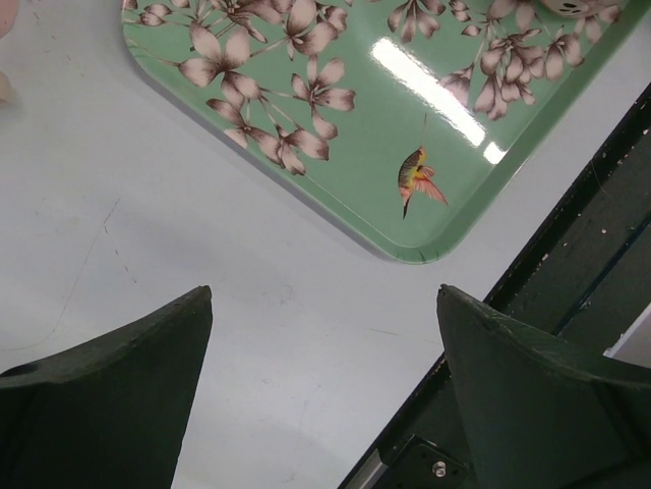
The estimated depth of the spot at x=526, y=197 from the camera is 347 millimetres.
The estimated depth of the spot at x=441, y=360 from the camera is 377 millimetres.
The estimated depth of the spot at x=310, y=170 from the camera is 319 millimetres.
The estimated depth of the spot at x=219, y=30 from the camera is 290 millimetres.
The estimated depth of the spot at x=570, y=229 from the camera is 356 millimetres.
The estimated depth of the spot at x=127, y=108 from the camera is 299 millimetres.
